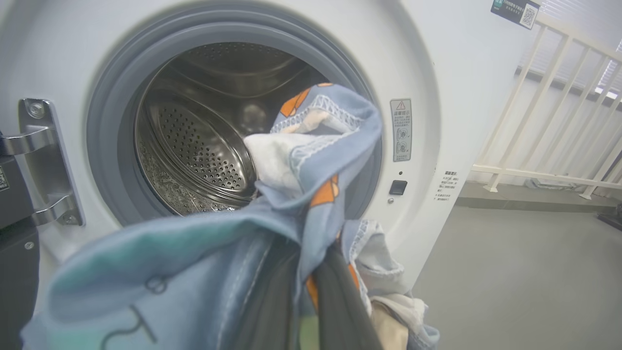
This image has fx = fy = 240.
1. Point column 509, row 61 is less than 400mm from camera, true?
yes
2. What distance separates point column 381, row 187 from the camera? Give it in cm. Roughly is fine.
roughly 31cm
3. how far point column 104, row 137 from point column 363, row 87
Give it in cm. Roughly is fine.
roughly 25cm
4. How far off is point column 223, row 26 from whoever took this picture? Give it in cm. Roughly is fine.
roughly 20cm
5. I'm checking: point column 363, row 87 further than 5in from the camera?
yes
